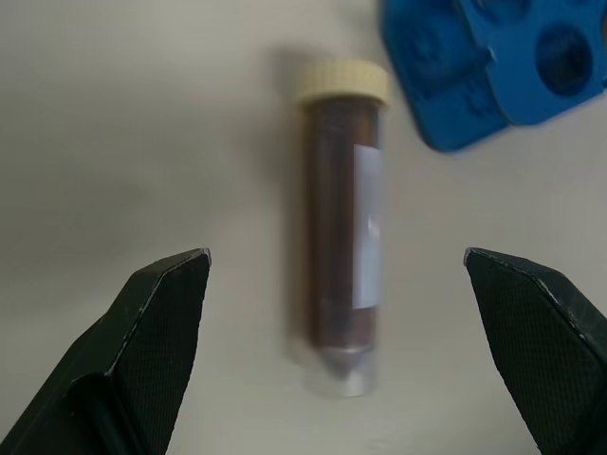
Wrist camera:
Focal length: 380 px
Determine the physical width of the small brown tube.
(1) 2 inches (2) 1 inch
(2)
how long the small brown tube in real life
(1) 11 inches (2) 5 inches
(2)
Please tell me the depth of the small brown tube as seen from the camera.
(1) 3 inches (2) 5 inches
(2)
